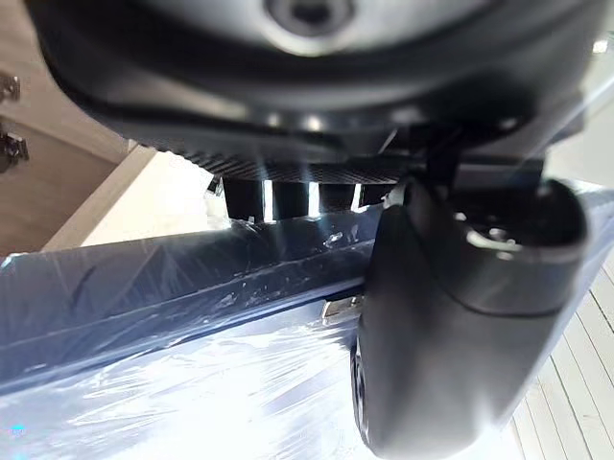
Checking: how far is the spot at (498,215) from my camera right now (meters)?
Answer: 0.043m
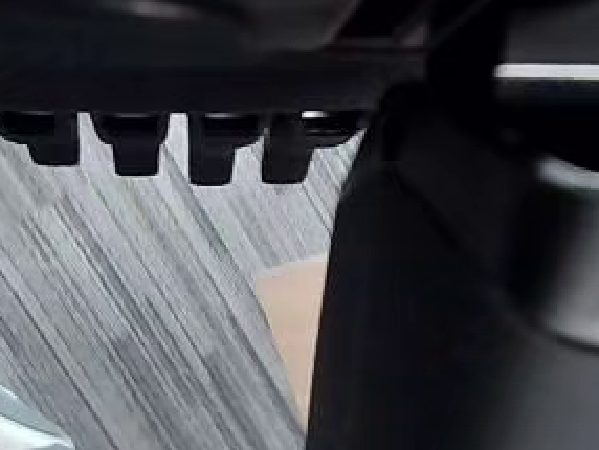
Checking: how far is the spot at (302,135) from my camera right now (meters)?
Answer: 0.108m
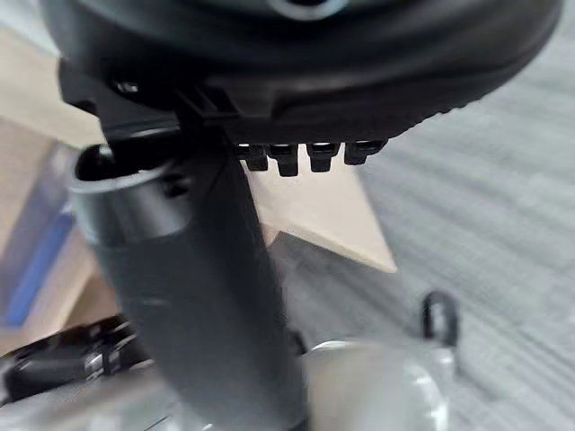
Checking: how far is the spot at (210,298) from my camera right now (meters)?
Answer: 0.066m
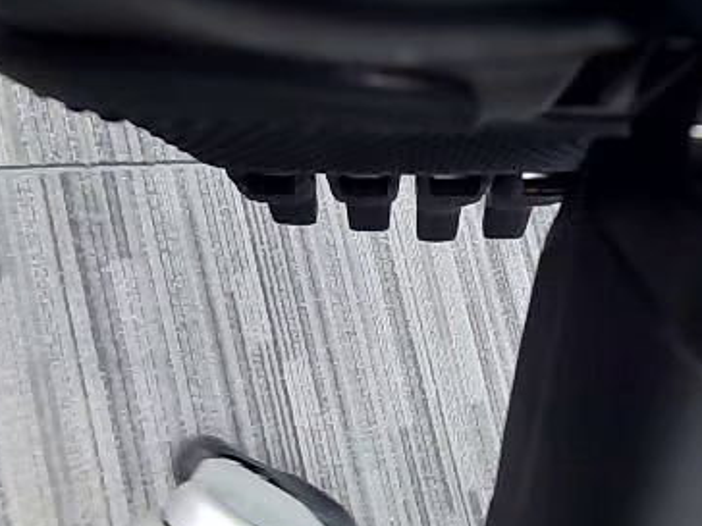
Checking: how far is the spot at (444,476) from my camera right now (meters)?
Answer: 0.650m
